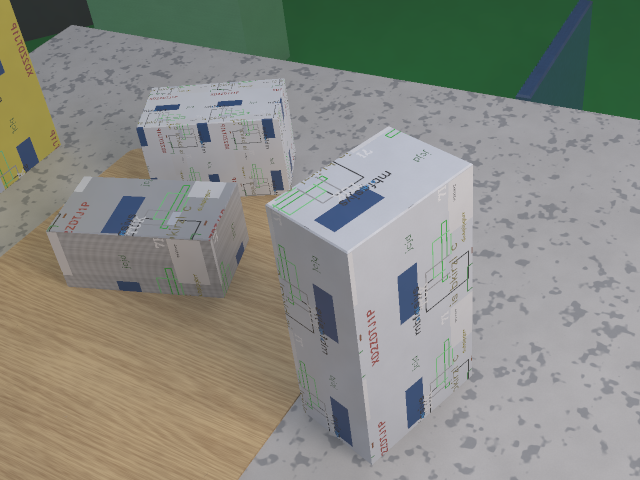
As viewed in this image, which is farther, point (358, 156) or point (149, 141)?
point (149, 141)

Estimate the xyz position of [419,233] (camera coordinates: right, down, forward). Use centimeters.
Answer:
(5.1, -0.3, 44.8)

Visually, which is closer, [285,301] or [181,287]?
[285,301]

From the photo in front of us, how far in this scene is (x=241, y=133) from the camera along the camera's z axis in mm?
697

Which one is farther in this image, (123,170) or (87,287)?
(123,170)

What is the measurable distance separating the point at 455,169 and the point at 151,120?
0.33 metres

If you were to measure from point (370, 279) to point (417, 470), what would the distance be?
14.4 centimetres

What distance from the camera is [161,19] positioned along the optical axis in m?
2.58

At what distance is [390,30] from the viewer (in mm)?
2785

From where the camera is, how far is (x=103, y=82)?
0.93 meters

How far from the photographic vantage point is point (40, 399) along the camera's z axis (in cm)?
58.6

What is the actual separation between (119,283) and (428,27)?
228.8 centimetres

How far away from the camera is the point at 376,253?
1.405 feet

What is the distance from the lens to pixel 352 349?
0.46m

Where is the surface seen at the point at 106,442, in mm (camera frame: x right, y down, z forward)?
(-136, 129, 552)

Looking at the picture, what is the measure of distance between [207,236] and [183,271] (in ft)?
0.13

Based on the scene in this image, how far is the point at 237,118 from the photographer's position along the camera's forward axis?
0.69 metres
